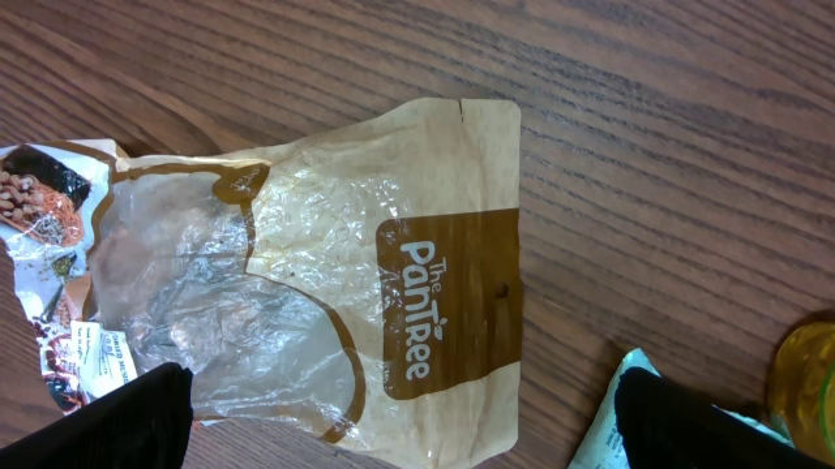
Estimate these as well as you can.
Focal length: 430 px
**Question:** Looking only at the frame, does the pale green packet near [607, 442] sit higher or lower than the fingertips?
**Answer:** Lower

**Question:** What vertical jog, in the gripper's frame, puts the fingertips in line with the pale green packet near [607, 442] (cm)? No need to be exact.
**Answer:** Down: 7 centimeters

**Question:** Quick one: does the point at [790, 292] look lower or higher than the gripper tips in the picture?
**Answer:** Higher

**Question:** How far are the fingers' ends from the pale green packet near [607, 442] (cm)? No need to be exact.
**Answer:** Approximately 12 centimeters

